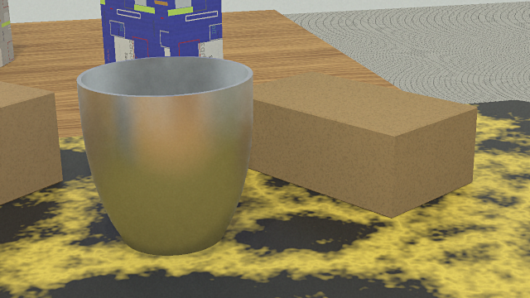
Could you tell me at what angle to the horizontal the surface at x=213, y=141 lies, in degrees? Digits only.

87

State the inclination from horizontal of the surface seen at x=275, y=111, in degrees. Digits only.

90

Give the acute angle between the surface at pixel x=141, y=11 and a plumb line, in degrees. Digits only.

0

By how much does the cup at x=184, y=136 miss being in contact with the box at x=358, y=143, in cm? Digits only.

5.0

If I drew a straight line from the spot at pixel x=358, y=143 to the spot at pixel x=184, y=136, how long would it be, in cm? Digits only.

11.1

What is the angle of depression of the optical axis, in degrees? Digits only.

18

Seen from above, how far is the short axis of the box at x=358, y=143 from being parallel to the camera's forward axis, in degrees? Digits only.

47

